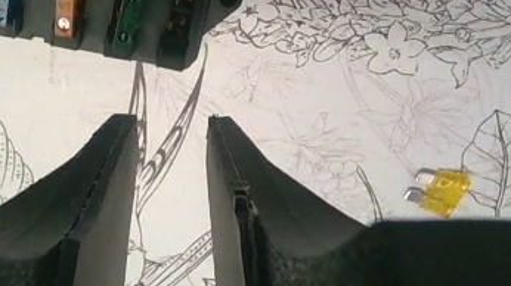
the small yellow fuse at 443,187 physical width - 19 millimetres.
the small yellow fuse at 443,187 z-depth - 220 millimetres.
